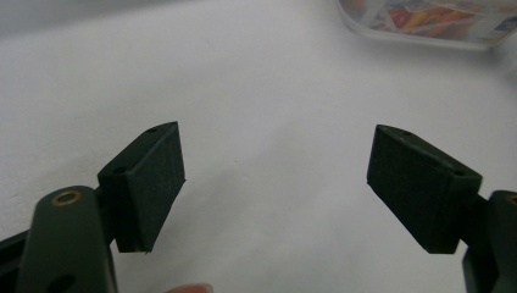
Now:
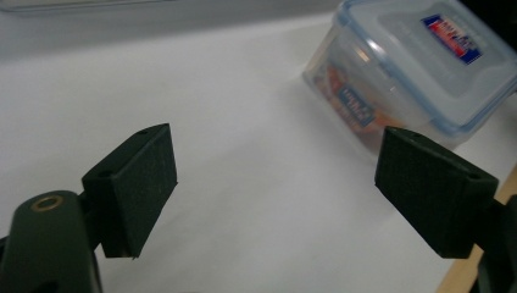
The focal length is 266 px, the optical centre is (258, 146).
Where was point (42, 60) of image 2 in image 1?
[89, 23]
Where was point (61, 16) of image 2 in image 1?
out of view
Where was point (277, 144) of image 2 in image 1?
[323, 97]
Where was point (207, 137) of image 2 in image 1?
[253, 91]
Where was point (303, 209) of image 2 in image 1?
[356, 159]
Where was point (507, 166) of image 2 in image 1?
out of view
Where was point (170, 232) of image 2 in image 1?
[228, 180]
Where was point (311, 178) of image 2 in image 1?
[361, 130]
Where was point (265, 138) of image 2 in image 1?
[310, 91]
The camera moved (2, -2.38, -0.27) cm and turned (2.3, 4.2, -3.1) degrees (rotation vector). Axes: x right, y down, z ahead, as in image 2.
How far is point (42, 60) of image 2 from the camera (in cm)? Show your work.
In image 1: (89, 23)
Lens distortion: small
Without the rotation = (89, 23) rotated by (-2.3, -4.2, 3.1) degrees = (71, 20)
Shift in y = 20 - 60 = -40 px
Pixels from centre = 20 - 146 = -126 px
Depth = (focal length × move down - pixels from centre × move ahead) / shift = (266 × (-2.38) - (-126) × (-0.27)) / (-40) = (-633.08 - 34.02) / (-40) = -667.1 / (-40) = 16.7 cm
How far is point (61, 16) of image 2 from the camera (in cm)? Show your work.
In image 1: out of view, so can't triangulate
Estimated depth ≈ 18.3 cm
